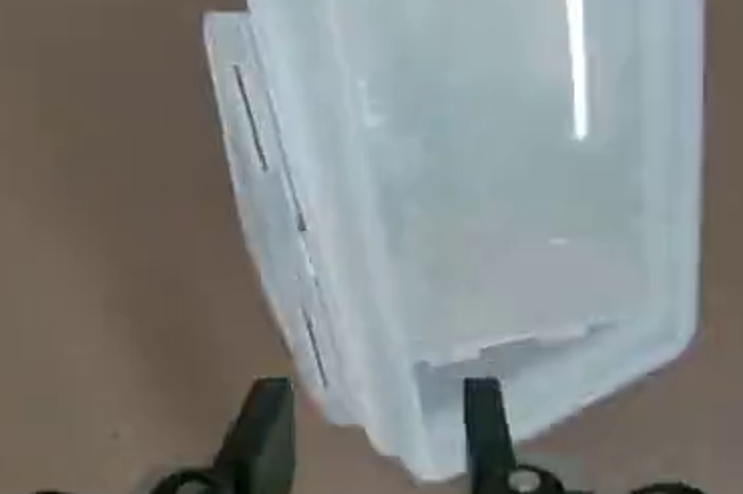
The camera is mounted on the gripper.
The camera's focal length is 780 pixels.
Query: To get my fingers lined up with the white preservation box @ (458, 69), which way and how far do I move sideways? Answer in mm.
Result: Right 20 millimeters.
Query: Given the gripper's current pointing direction, how far ahead of the fingertips is the white preservation box? Answer in mm.
Result: 130 millimeters.
Query: Teleop question: on the wrist feed, do I drive up or down to aim at the white preservation box?
Result: Up.
